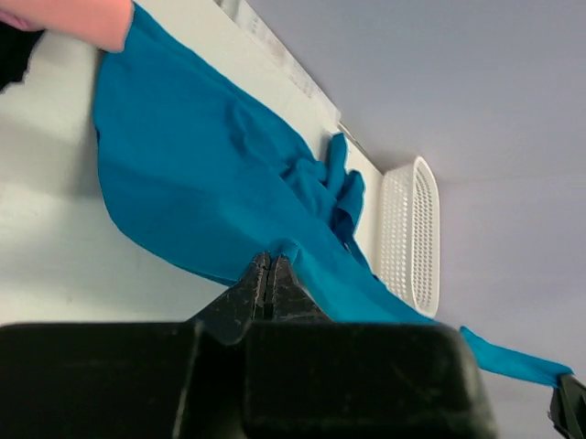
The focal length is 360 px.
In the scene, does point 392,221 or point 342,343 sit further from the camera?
point 392,221

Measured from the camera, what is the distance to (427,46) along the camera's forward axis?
0.520 m

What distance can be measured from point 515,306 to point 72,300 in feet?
2.904

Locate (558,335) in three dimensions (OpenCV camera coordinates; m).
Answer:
(0.583, 0.240, 0.759)

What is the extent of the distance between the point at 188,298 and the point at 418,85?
50.9cm

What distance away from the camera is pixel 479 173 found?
2.905ft

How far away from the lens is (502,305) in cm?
82.8

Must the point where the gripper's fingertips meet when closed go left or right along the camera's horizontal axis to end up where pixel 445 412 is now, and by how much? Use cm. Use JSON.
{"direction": "right", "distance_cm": 1.8}

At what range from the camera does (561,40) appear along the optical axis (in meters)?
0.484

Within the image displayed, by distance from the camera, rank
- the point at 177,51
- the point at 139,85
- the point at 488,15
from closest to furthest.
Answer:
the point at 139,85 < the point at 177,51 < the point at 488,15

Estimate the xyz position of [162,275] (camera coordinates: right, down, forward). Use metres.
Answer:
(-0.118, 0.051, 0.343)

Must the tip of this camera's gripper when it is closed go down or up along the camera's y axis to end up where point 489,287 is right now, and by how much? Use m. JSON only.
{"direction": "down", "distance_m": 0.138}

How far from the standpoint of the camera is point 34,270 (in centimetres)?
25.5

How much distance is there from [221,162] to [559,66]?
20.58 inches

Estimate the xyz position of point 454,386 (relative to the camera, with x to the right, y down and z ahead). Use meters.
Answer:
(0.014, 0.014, 0.031)

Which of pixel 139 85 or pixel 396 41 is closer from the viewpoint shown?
pixel 139 85

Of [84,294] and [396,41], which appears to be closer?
[84,294]

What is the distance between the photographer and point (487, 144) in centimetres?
76.0

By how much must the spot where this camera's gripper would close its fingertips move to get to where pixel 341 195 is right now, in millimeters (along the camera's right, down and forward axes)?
(100, -65, 474)

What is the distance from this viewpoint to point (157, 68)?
0.344 m

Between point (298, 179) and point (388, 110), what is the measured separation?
0.954 ft

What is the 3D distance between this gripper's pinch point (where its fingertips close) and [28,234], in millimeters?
207

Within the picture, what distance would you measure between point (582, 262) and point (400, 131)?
1.606ft

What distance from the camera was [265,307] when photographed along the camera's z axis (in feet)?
0.298

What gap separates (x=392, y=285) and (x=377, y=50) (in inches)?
17.72

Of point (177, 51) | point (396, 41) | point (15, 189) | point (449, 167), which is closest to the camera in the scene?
point (15, 189)

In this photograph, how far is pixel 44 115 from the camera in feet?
0.872
